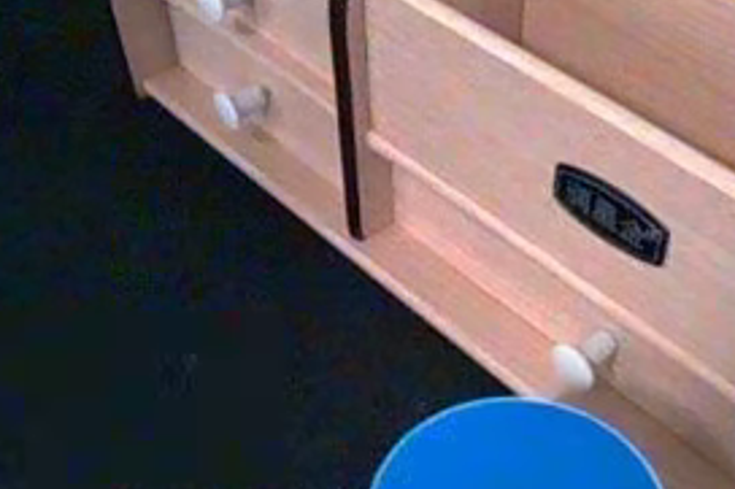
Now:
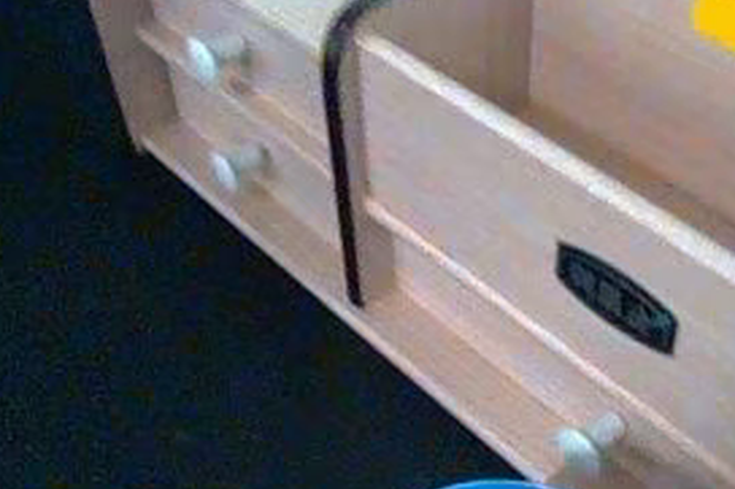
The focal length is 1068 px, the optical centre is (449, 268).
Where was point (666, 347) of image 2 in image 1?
[657, 259]
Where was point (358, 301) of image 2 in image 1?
[358, 234]
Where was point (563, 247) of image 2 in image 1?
[561, 167]
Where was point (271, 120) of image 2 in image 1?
[275, 59]
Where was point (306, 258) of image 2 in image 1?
[307, 194]
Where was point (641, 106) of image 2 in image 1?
[632, 44]
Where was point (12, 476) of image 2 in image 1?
[29, 397]
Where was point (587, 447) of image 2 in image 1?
[580, 363]
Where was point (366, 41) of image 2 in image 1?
out of view
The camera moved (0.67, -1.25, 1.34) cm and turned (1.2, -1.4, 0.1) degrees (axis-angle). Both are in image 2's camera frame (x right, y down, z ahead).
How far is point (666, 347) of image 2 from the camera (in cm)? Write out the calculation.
In image 1: (657, 259)
Lens distortion: small
Corrected for the turn = (657, 259) rotated by (-1.2, 1.4, -0.1) degrees = (684, 281)
Parallax in y = 281 - 347 = -66 px
Pixels from centre = 281 - 268 = 13 px
Depth = (focal length × move down - pixels from centre × move ahead) / parallax = (1068 × (-1.25) - 13 × 1.34) / (-66) = (-1335 - 17.42) / (-66) = -1352.42 / (-66) = 20.5 cm
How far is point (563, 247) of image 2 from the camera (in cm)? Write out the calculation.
In image 1: (561, 167)
Lens distortion: small
Corrected for the turn = (561, 167) rotated by (-1.2, 1.4, -0.1) degrees = (587, 189)
Parallax in y = 189 - 247 = -58 px
Pixels from centre = 189 - 268 = -79 px
Depth = (focal length × move down - pixels from centre × move ahead) / parallax = (1068 × (-1.25) - (-79) × 1.34) / (-58) = (-1335 - (-105.86)) / (-58) = -1229.14 / (-58) = 21.2 cm
